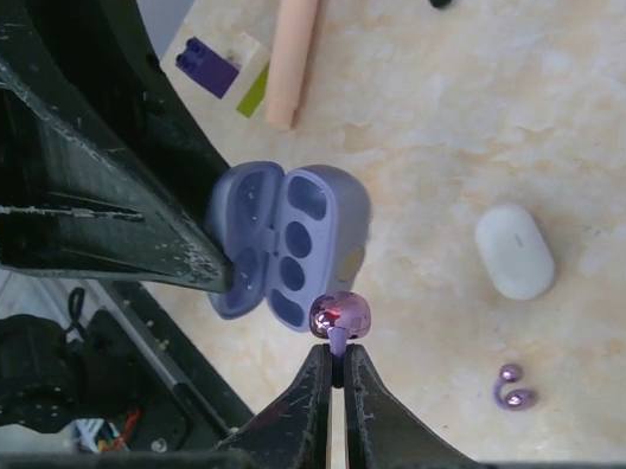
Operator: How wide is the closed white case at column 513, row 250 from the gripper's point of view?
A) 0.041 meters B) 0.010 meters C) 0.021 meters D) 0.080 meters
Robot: A) 0.041 meters
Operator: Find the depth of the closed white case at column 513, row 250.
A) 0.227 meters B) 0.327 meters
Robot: B) 0.327 meters
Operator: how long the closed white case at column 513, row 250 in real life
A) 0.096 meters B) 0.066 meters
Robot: B) 0.066 meters
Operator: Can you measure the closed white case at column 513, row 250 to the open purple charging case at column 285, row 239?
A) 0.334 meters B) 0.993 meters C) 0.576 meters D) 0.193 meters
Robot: D) 0.193 meters
